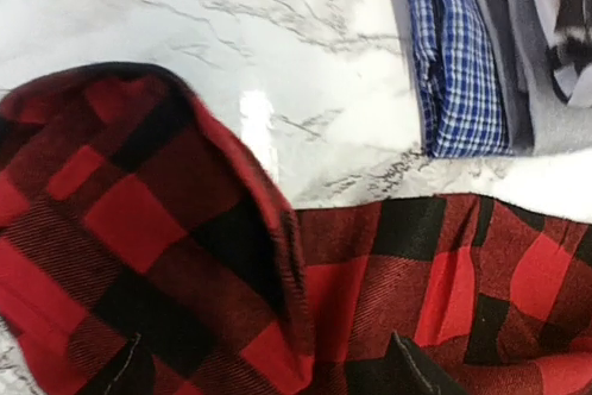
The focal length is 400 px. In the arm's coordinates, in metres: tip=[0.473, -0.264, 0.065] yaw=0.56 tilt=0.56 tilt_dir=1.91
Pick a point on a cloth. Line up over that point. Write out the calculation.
Cloth: at (124, 221)
Spot straight below the gripper: (260, 336)
Offset right in the image ≈ -0.040 m
Offset up in the image ≈ 0.036 m
Image right, in the arm's axes = (cos(yaw), sin(yaw)) = (cos(0.56), sin(0.56)) = (0.847, 0.531)
Image up, in the arm's axes = (-sin(yaw), cos(yaw)) = (-0.531, 0.847)
Move = offset right * image right + offset up * image up = -0.040 * (0.847, 0.531) + 0.036 * (-0.531, 0.847) = (-0.053, 0.009) m
New position = tip + move = (0.473, -0.264) + (-0.053, 0.009) = (0.420, -0.255) m
Distance to move = sqrt((-0.053)^2 + 0.009^2) = 0.054 m
Lined up before moving (within 0.02 m)? 0.054 >= 0.02, so no
